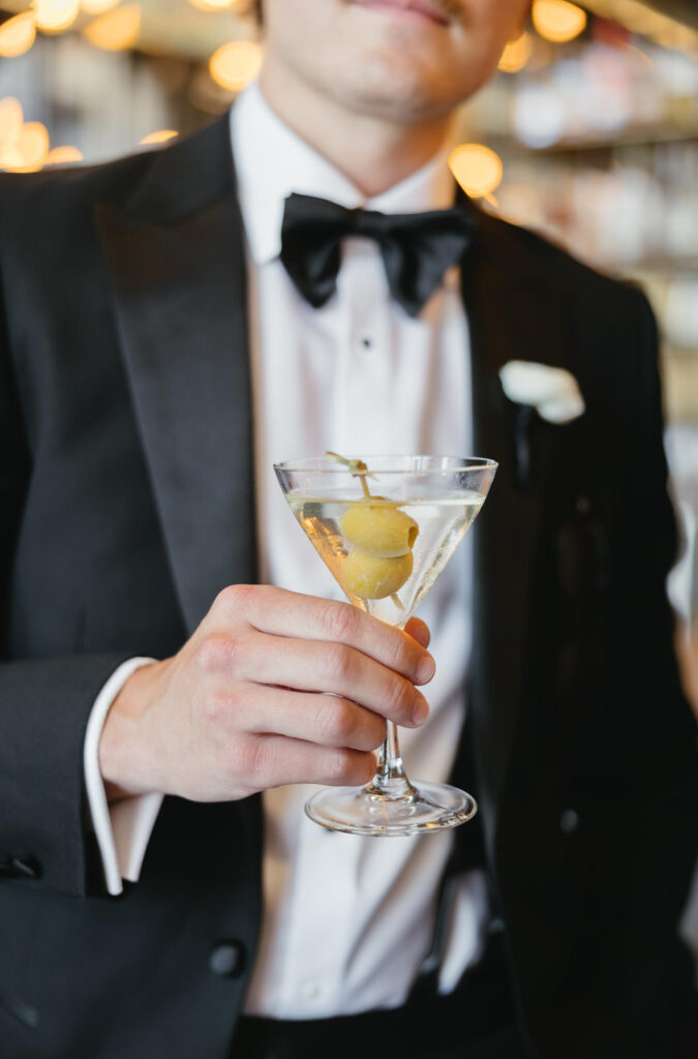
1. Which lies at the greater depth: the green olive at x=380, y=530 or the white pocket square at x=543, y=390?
The white pocket square, by depth.
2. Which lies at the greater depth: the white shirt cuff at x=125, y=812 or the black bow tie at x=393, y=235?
The black bow tie, by depth.
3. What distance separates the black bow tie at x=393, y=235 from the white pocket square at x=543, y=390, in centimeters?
I'd say 12.3 centimeters.
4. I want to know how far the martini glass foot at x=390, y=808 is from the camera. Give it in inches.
It's about 27.8 inches away.
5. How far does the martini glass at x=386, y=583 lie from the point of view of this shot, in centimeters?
69.3 centimeters.
